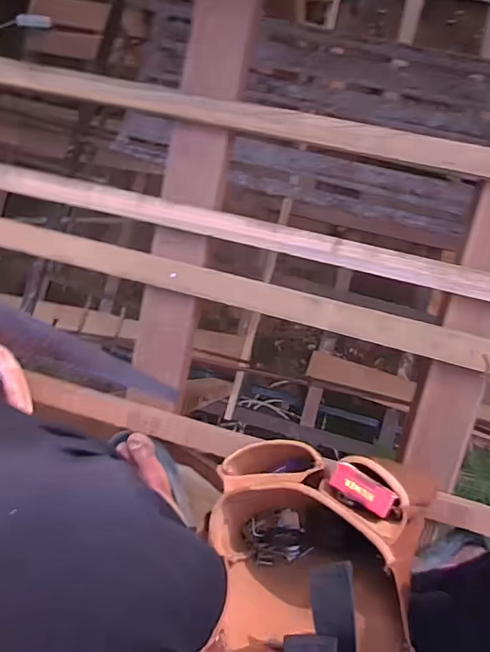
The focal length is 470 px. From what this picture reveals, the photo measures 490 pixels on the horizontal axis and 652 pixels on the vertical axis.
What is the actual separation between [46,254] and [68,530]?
0.422 m

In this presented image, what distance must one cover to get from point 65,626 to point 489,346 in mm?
476

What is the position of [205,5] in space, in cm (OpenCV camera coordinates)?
(-4.6, -37.4, 54.3)

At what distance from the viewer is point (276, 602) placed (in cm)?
48.0

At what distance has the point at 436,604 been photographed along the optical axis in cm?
39.1

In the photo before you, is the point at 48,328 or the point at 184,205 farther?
the point at 48,328

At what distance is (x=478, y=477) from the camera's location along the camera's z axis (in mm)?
1145

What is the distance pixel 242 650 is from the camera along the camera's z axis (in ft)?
1.310

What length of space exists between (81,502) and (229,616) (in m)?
0.242

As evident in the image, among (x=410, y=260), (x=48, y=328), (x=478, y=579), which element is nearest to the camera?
(x=478, y=579)

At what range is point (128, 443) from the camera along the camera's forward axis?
0.619m

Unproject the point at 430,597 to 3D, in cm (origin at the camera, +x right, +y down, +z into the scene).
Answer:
(15.6, 22.9, 39.5)

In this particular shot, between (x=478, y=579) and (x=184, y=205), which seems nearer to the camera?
(x=478, y=579)

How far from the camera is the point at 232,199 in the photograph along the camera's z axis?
2643mm

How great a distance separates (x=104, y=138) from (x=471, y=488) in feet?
4.962

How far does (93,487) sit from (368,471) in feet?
0.911

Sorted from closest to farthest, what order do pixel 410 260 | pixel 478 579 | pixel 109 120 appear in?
pixel 478 579
pixel 410 260
pixel 109 120

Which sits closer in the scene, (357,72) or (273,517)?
(273,517)

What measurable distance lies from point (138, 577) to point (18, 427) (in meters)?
0.133

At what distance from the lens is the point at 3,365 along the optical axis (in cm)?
58.7

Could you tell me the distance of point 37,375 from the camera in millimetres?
639

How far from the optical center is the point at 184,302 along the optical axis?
0.603 metres

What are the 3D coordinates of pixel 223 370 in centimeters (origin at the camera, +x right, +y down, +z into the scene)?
(-12.4, 25.2, 265.7)
